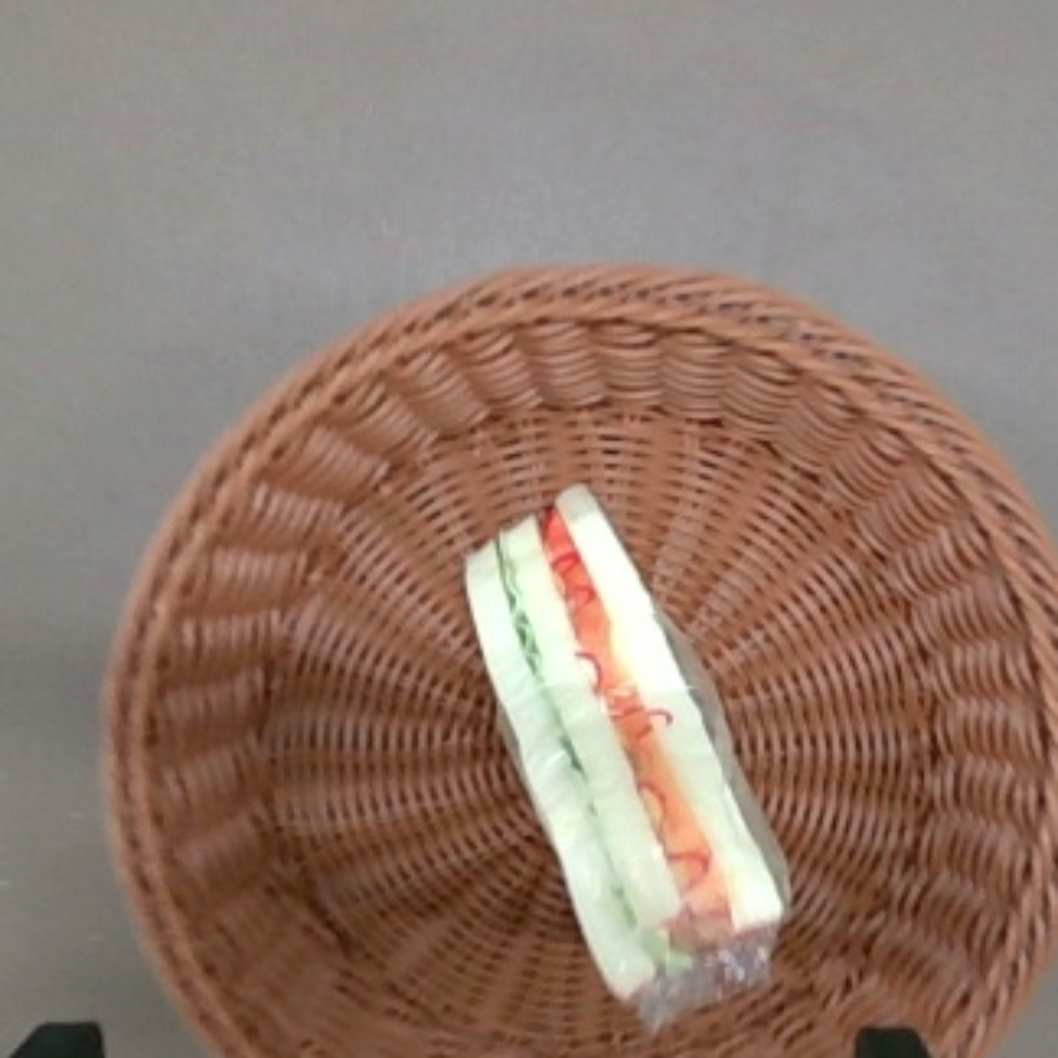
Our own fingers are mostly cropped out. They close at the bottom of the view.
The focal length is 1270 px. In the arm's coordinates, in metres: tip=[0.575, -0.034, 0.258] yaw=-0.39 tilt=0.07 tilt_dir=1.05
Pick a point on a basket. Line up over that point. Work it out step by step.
Basket: pixel (354, 909)
Where the gripper would land: (528, 775)
Offset right in the picture ≈ -0.061 m
Offset up in the picture ≈ -0.061 m
Picture right, in the arm's axes = (cos(yaw), sin(yaw)) = (cos(-0.39), sin(-0.39)) = (0.925, -0.380)
Picture up, in the arm's axes = (-sin(yaw), cos(yaw)) = (0.380, 0.925)
Move = offset right × picture right + offset up × picture up = -0.061 × (0.925, -0.380) + (-0.061) × (0.380, 0.925) = (-0.080, -0.033) m
Goal = tip + move = (0.575, -0.034) + (-0.080, -0.033) = (0.495, -0.067) m
Distance to move = √((-0.080)² + (-0.033)²) = 0.087 m
Already lined up (within 0.02 m)? 0.087 ≥ 0.02, so no
